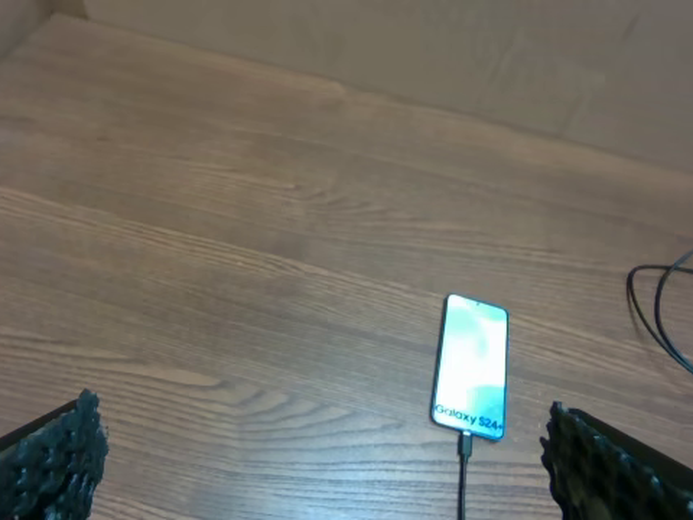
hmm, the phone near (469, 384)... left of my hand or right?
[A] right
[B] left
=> A
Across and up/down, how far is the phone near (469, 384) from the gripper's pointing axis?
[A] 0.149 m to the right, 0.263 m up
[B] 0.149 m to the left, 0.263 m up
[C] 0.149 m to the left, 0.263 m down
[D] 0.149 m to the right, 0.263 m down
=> D
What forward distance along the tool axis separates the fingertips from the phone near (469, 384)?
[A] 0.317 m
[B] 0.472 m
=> A
